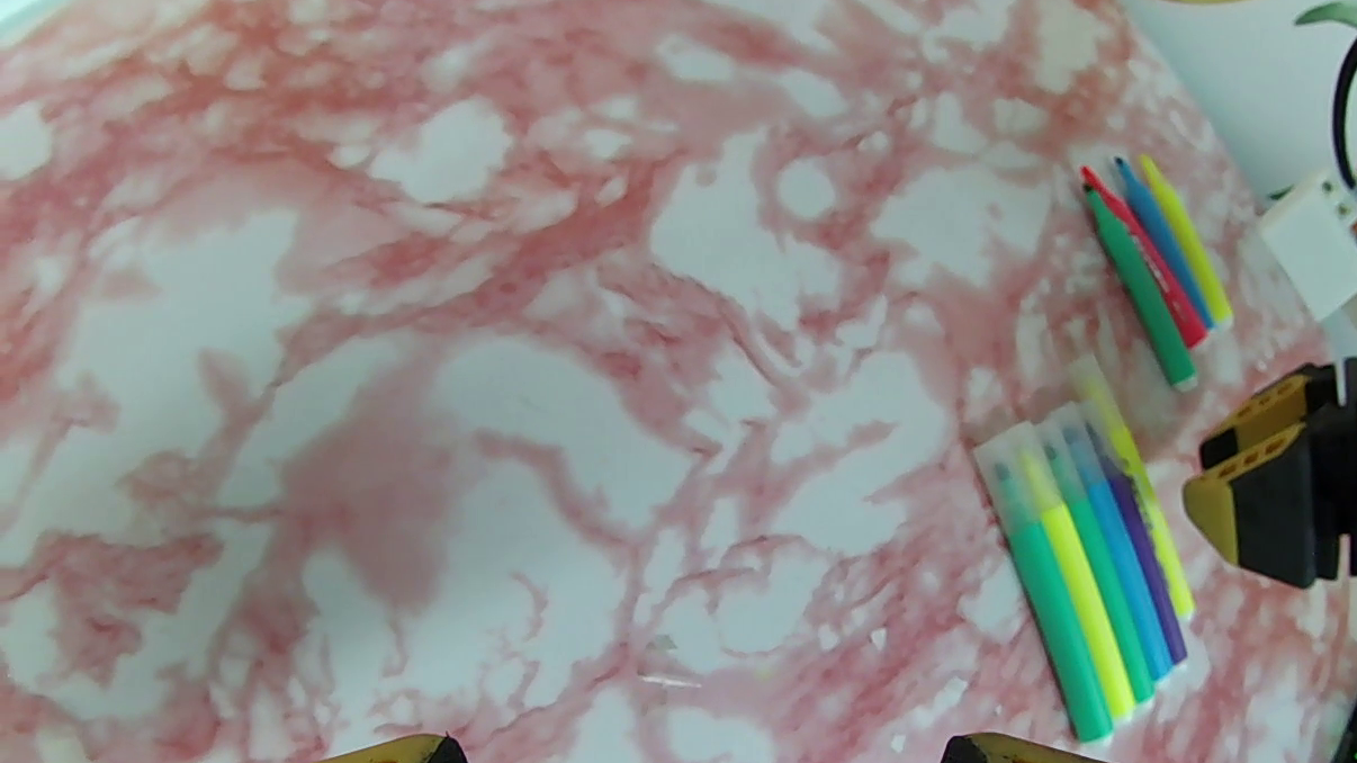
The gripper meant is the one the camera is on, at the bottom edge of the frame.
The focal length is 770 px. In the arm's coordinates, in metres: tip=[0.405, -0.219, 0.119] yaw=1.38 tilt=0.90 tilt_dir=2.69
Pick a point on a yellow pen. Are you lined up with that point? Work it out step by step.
Yellow pen: pixel (1027, 454)
Spot straight below the gripper: (535, 723)
Offset right in the picture ≈ 0.176 m
Offset up in the picture ≈ 0.089 m
Picture right, in the arm's axes = (cos(yaw), sin(yaw)) = (cos(1.38), sin(1.38)) = (0.190, 0.982)
Picture up, in the arm's axes = (-sin(yaw), cos(yaw)) = (-0.982, 0.190)
Move = offset right × picture right + offset up × picture up = 0.176 × (0.190, 0.982) + 0.089 × (-0.982, 0.190) = (-0.054, 0.190) m
New position = tip + move = (0.405, -0.219) + (-0.054, 0.190) = (0.351, -0.029) m
Distance to move = √((-0.054)² + 0.190²) = 0.198 m
Lined up (within 0.02 m)? 0.198 ≥ 0.02, so no
